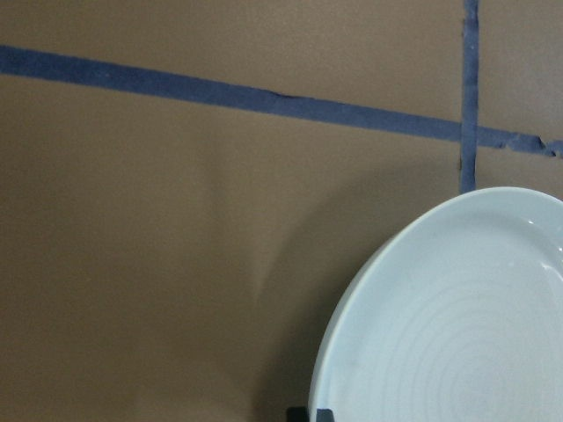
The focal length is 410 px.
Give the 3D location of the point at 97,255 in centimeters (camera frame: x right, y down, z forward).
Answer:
(-6.5, 1.5, 14.4)

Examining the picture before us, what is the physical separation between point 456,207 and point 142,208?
0.128m

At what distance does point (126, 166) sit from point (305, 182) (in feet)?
0.230

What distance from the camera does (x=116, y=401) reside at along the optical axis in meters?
0.145

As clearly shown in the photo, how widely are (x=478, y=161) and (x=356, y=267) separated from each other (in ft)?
0.277

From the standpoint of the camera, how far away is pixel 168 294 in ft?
0.498

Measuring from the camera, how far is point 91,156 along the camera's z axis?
0.144m

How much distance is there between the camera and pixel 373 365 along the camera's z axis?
174mm

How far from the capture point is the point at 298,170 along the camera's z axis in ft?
0.558

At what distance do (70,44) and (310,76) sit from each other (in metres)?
0.091

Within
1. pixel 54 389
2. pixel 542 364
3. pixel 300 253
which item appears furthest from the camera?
pixel 542 364

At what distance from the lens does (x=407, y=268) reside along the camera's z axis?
0.580ft

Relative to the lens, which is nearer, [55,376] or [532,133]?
[55,376]

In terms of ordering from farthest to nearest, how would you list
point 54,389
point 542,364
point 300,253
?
point 542,364
point 300,253
point 54,389

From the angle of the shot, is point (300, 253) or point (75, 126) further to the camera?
point (300, 253)

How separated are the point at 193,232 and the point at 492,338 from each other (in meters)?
0.150

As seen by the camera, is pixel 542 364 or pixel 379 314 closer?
pixel 379 314

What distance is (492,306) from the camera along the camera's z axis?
0.196 metres

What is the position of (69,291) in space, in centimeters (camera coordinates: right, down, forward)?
(-7.3, 2.7, 14.1)

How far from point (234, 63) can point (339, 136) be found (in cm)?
5.3

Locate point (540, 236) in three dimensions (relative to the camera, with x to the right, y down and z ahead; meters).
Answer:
(0.126, 0.011, 0.199)

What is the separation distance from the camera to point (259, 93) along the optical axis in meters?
0.165

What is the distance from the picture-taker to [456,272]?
7.37 inches
